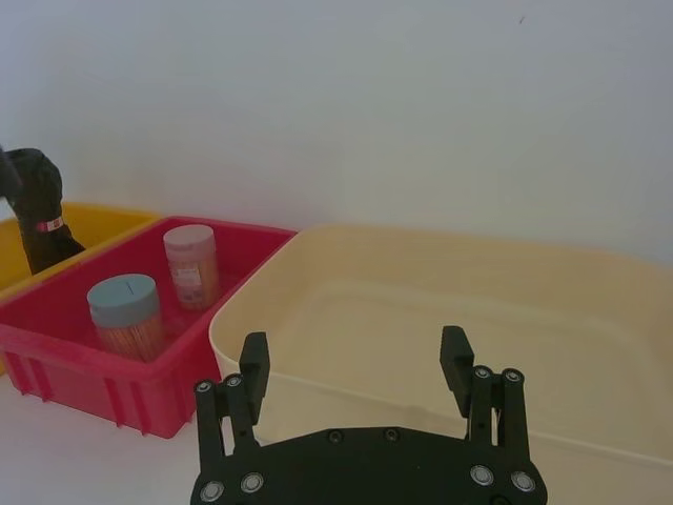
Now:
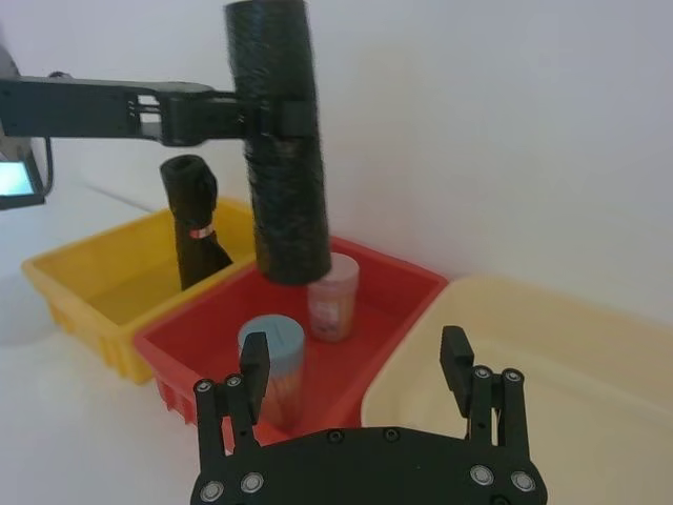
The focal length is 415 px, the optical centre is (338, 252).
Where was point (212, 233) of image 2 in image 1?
[63, 226]
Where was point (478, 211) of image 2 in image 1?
[312, 169]
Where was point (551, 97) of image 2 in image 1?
[343, 59]
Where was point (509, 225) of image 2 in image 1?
[338, 176]
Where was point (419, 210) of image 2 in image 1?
[264, 178]
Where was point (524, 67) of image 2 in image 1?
[317, 37]
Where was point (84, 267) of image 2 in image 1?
out of view
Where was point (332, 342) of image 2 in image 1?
[200, 308]
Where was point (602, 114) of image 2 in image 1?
[381, 68]
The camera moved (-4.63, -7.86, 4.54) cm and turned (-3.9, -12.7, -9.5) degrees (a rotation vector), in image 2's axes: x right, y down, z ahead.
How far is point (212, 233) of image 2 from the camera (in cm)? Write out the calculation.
In image 1: (63, 226)
Lens distortion: small
With the camera's turn undone = (63, 226) rotated by (3.9, 12.7, 9.5) degrees = (187, 168)
Disparity in y = 168 − 233 = -65 px
Pixels from centre = 168 − 252 = -84 px
Depth = (focal length × move down − pixels from centre × move ahead) / disparity = (415 × (-7.86) − (-84) × 4.54) / (-65) = (-3261.9 − (-381.36)) / (-65) = -2880.54 / (-65) = 44.3 cm
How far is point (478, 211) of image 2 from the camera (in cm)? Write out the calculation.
In image 1: (312, 169)
Lens distortion: small
With the camera's turn undone = (312, 169) rotated by (3.9, 12.7, 9.5) degrees = (422, 142)
Disparity in y = 142 − 211 = -69 px
Pixels from centre = 142 − 252 = -110 px
Depth = (focal length × move down − pixels from centre × move ahead) / disparity = (415 × (-7.86) − (-110) × 4.54) / (-69) = (-3261.9 − (-499.4)) / (-69) = -2762.5 / (-69) = 40.0 cm
